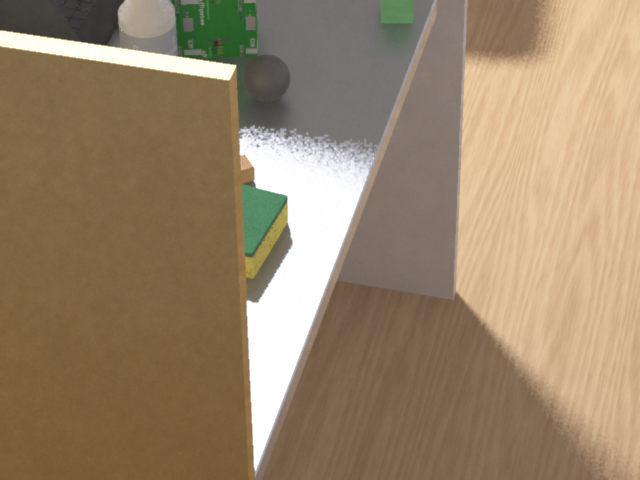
Find the distance between the ball near (266, 78) and the camera. Measure in feet.
Answer:
8.4 ft
I'm trying to figure out if the surface at (392, 9) or the surface at (152, 73) is closer to the camera. Which?
Answer:
The surface at (152, 73)
Between the surface at (283, 405) and the surface at (396, 19), which is at greater depth?
Answer:
The surface at (396, 19)
What's the camera's distance to the surface at (608, 254) in feet?
Answer:
11.1 ft
Tell me if the surface at (213, 0) is farther away than the surface at (495, 420).
Answer:
Nope
Between the ball near (266, 78) and the surface at (608, 254), how far is it in feet?
Answer:
3.2 ft
In three-dimensional space, how far apart are the surface at (396, 19) and the surface at (283, 405) in feet?
Answer:
2.2 ft
